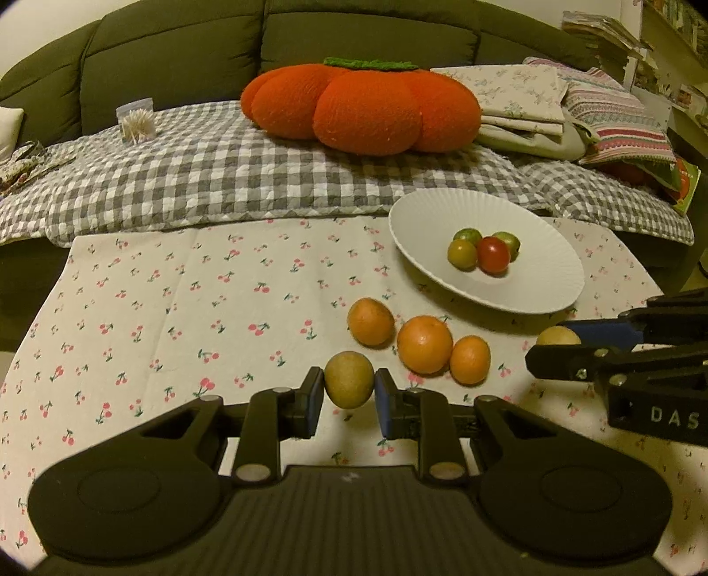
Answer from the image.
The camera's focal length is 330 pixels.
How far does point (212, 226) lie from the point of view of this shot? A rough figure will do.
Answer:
357 mm.
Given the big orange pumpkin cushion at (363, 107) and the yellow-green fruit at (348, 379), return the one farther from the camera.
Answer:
The big orange pumpkin cushion.
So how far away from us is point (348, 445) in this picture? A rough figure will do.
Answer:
193 mm.
